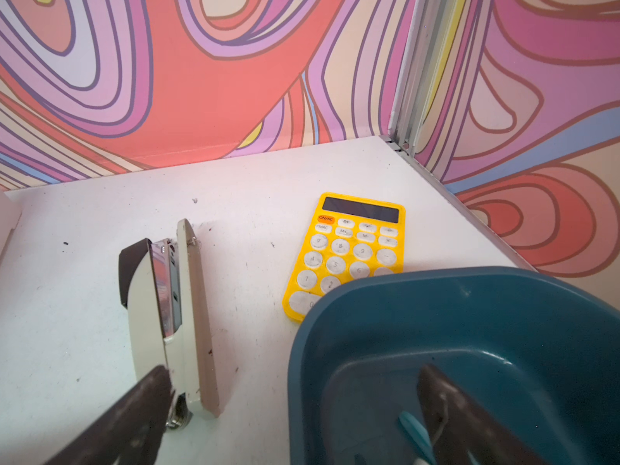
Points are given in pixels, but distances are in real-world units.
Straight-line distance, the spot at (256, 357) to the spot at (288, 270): 0.076 meters.
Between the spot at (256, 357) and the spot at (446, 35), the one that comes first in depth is the spot at (256, 357).
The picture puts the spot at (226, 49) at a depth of 0.334 meters.
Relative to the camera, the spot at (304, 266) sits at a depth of 0.227 meters.
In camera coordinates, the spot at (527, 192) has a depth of 0.287 meters.
